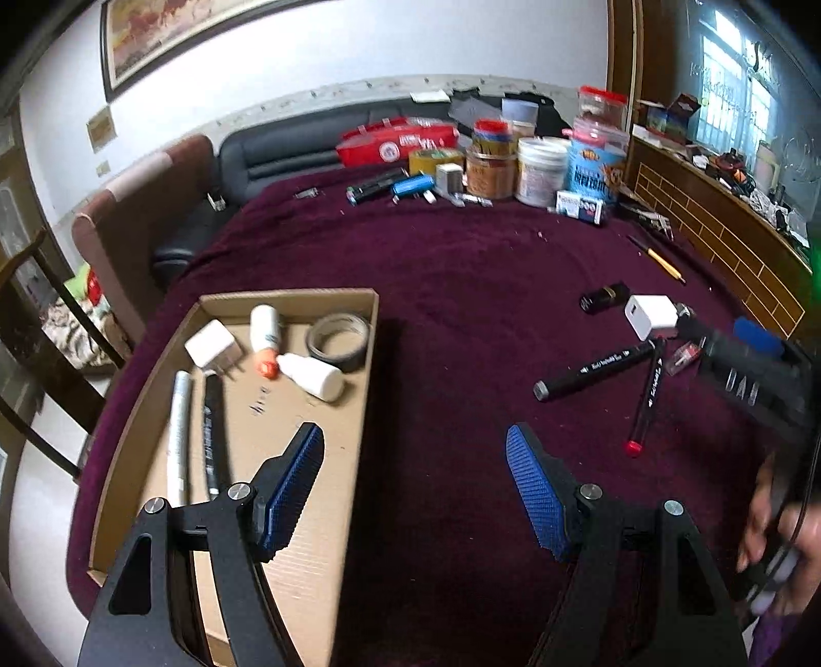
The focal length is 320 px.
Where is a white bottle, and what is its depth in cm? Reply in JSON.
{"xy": [313, 377], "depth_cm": 22.2}
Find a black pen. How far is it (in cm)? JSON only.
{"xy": [213, 436], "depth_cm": 19.9}
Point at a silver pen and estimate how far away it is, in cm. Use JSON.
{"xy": [179, 436], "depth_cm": 20.1}
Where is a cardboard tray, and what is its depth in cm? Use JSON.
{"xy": [328, 513], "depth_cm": 17.9}
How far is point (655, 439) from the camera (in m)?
0.194
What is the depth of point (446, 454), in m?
0.207
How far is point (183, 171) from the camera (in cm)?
106.8
